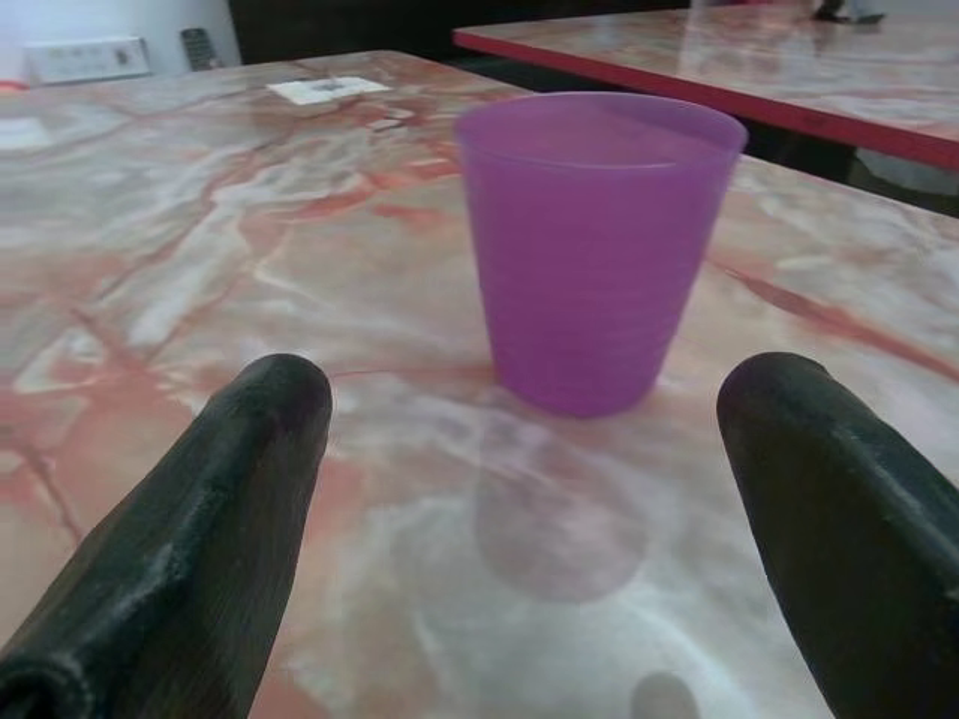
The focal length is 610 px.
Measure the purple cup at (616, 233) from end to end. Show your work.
Actual span ≈ 9.4 cm
Opposite edges: (594, 94), (642, 397)
Span in pixels = √((642 - 594)² + (397 - 94)²) = 307 px
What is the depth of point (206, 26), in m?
1.05
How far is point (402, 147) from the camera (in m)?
0.42
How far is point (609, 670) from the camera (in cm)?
12.2
